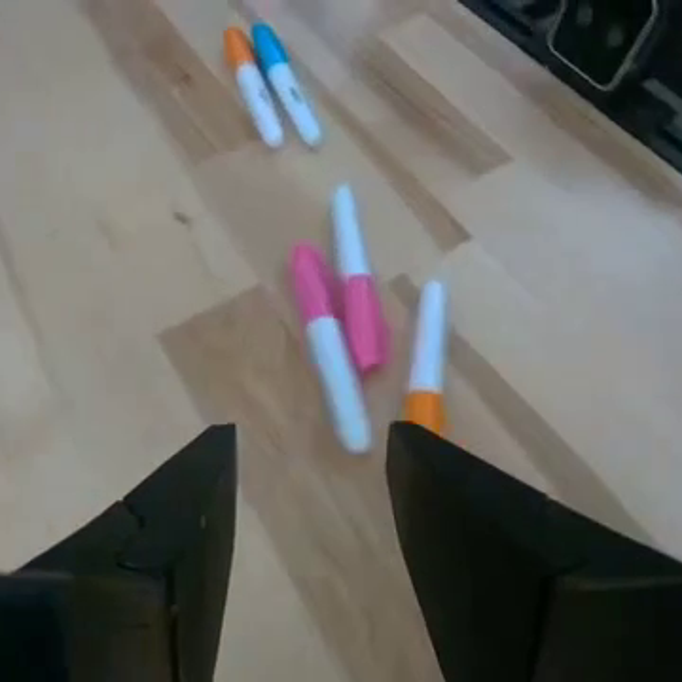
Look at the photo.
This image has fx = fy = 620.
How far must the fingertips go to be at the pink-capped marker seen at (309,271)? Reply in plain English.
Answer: From the fingertips, the distance to the pink-capped marker seen at (309,271) comes to 0.140 m.
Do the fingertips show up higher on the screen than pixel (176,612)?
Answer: Yes.
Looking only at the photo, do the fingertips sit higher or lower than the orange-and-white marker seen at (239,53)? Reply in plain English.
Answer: The fingertips are lower in the photo.
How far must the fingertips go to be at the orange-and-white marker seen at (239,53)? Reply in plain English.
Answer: From the fingertips, the distance to the orange-and-white marker seen at (239,53) comes to 0.266 m.
